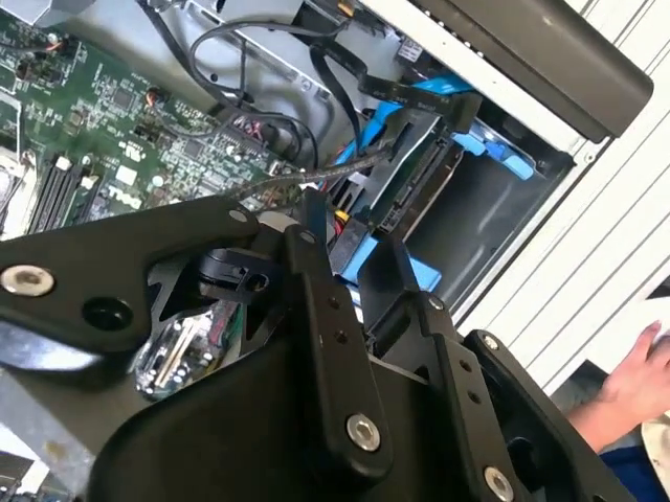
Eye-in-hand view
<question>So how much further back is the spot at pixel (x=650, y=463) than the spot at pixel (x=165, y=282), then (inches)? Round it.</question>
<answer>23</answer>
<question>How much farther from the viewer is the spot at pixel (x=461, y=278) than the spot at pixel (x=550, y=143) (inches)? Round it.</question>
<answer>2</answer>
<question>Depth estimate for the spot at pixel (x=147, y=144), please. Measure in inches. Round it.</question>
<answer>12</answer>
